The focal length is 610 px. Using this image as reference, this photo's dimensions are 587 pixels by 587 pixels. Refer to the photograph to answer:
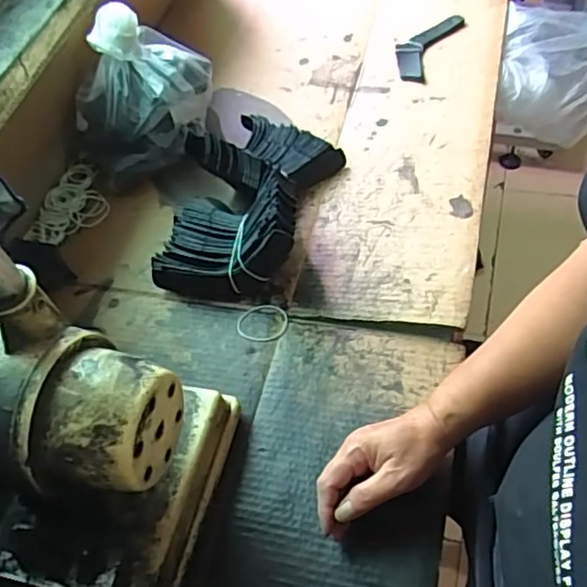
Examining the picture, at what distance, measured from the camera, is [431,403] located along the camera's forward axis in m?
0.523

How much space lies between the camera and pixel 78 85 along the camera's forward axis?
793 mm

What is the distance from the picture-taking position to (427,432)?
506 mm

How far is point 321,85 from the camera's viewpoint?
2.951ft

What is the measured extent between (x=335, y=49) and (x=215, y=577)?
0.752 metres

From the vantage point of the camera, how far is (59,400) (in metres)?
0.427

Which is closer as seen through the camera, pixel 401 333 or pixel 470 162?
pixel 401 333

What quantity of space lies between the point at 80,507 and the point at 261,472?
0.164m

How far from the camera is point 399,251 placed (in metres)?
0.693

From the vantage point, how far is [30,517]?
506mm

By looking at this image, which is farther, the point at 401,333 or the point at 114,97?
the point at 114,97

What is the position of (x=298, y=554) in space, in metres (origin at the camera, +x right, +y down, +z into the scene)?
(0.004, 0.229, 0.530)

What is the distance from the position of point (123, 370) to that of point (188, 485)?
14.3 centimetres

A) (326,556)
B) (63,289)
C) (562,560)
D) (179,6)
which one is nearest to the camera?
(562,560)

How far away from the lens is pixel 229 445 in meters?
0.585

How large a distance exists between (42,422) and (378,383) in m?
0.323

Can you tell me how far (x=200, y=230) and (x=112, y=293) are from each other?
130 mm

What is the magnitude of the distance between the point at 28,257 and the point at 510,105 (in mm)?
649

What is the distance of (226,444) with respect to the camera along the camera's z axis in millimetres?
583

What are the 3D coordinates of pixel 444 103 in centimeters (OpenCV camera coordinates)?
(20.2, -25.2, 82.5)

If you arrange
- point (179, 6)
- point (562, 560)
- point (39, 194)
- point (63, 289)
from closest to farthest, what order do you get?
point (562, 560) → point (63, 289) → point (39, 194) → point (179, 6)

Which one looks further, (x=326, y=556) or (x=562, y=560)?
(x=326, y=556)

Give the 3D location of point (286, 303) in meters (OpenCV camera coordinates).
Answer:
(-0.007, 0.011, 0.689)
